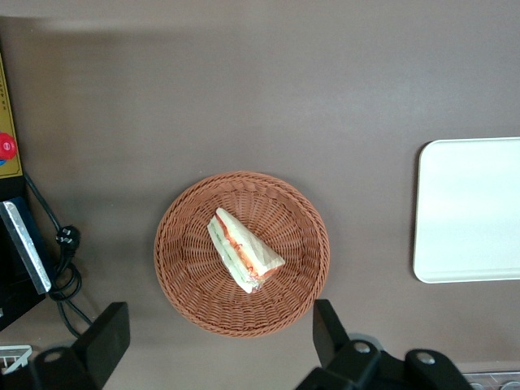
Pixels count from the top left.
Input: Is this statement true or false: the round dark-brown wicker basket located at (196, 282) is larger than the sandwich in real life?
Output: true
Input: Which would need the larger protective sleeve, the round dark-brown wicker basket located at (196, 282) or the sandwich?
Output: the round dark-brown wicker basket
